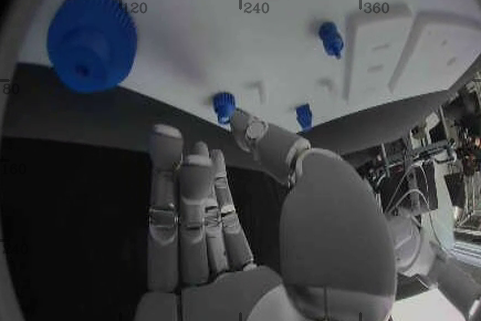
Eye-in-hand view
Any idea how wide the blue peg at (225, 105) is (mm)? 22
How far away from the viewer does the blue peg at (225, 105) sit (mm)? 130
